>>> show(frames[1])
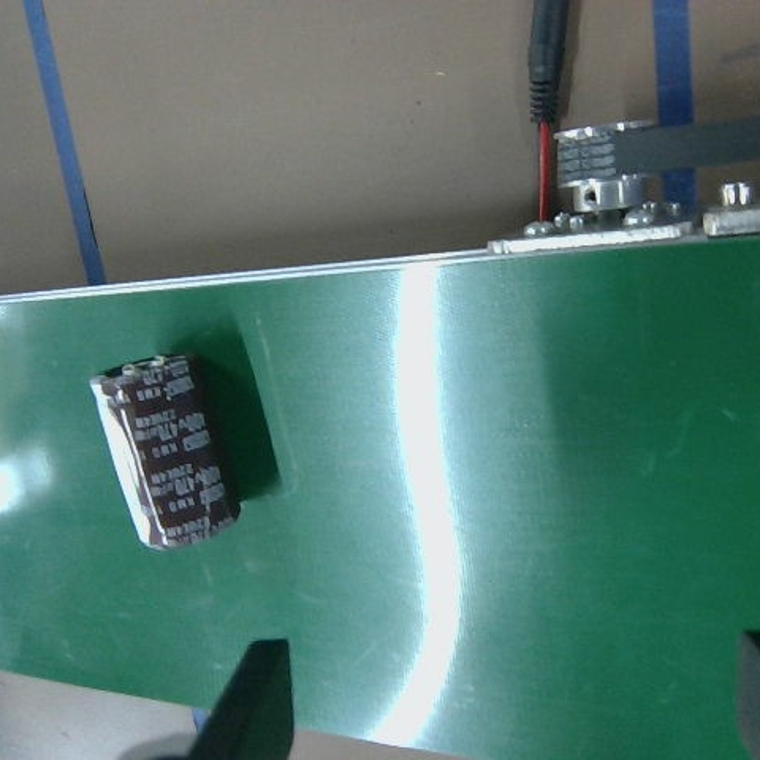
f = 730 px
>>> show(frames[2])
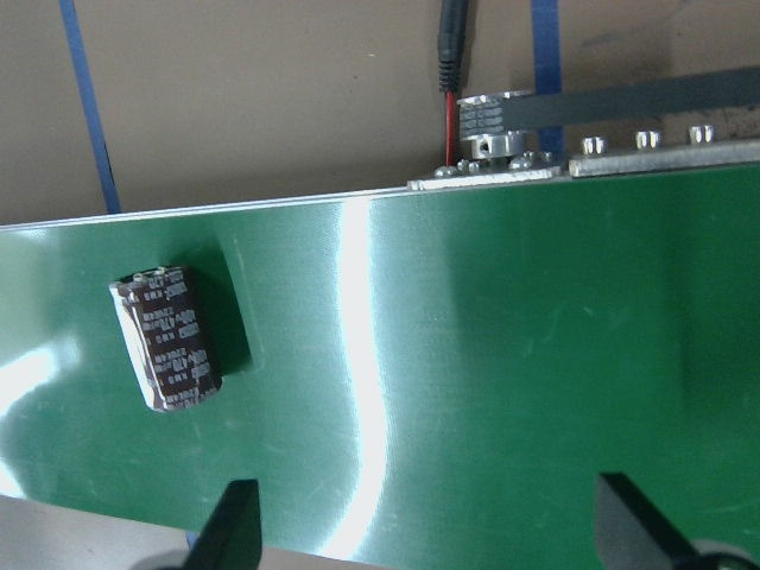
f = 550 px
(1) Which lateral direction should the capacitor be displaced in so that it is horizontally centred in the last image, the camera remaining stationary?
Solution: right
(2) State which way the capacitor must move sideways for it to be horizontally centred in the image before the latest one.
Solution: right
